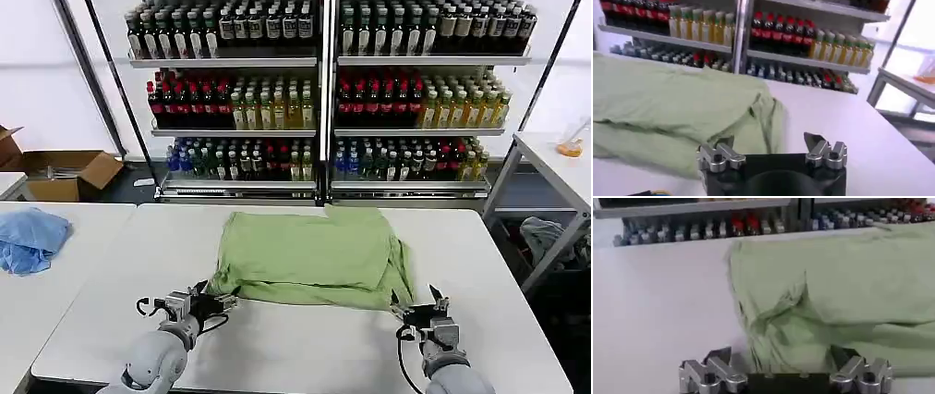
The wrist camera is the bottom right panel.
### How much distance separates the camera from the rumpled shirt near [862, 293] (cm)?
31.2 cm.

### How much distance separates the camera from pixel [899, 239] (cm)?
45.9 cm.

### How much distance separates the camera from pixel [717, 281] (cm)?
34.8 cm.

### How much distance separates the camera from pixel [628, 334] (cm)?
26.0 cm.

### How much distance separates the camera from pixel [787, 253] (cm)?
41.7 cm.

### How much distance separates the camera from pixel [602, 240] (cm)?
152.1 cm.

